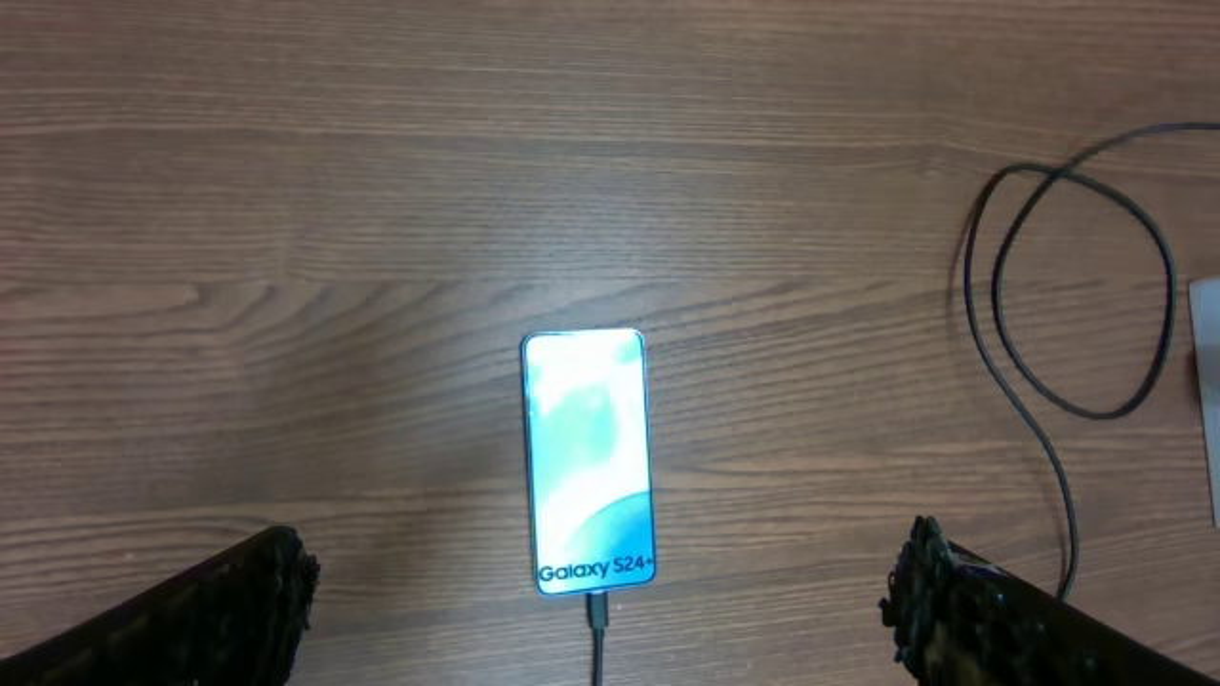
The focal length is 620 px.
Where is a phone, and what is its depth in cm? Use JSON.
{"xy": [582, 364], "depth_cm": 37.9}
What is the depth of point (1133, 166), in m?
0.499
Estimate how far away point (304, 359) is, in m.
0.353
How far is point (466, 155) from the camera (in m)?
0.379
